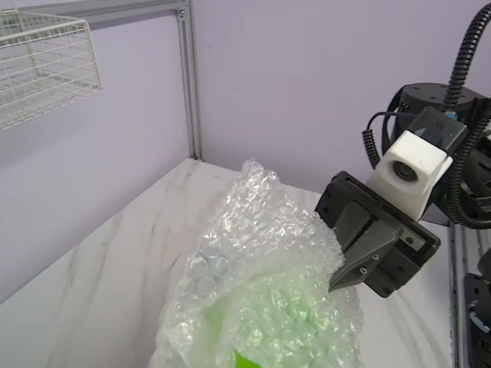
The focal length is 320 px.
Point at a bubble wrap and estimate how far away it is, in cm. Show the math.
Position in the image: (257, 246)
Edge pixels: (157, 333), (357, 333)
Size in the image = 357 - 157 = 200 px
True size: about 8.7 cm
Distance = focal length * true size / size in the image = 320 * 8.7 / 200 = 13.9 cm
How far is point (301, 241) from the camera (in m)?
0.162
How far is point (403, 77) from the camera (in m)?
0.653
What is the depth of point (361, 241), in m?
0.270
